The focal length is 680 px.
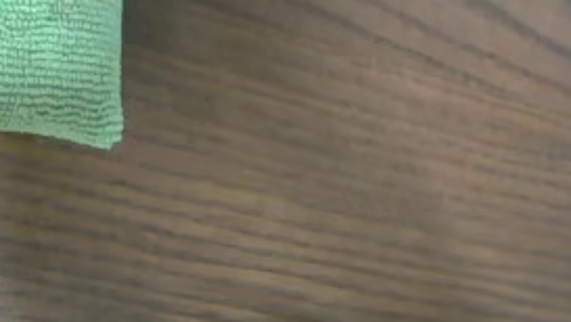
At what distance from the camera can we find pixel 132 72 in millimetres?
199

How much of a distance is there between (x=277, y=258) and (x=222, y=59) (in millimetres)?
65

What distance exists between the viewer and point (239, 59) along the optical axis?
0.215 meters

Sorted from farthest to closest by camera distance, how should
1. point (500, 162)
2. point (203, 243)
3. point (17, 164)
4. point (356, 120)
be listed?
point (500, 162)
point (356, 120)
point (203, 243)
point (17, 164)

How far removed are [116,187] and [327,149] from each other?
0.072 m

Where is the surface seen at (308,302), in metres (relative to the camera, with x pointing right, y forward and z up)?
(0.007, 0.220, -0.046)

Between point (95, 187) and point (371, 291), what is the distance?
100 mm

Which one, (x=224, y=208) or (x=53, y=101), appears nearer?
(x=53, y=101)

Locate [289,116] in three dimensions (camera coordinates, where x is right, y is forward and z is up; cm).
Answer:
(0.1, 22.2, 1.4)

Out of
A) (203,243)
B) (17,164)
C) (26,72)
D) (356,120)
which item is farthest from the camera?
(356,120)

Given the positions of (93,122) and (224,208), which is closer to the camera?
(93,122)

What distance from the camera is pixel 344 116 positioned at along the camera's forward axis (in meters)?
0.232

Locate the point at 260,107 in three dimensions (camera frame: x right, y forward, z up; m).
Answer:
(-0.009, 0.217, 0.017)

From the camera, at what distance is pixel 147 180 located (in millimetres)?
198

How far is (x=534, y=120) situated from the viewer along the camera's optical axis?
0.271m

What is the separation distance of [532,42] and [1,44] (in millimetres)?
203

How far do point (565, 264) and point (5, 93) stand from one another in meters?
0.220

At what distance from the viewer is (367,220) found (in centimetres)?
23.3

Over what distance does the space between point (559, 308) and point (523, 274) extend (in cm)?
2.2

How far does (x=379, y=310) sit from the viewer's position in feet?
0.763

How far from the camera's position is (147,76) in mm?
200

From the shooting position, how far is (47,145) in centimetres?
18.5

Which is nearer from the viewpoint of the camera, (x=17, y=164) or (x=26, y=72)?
(x=26, y=72)
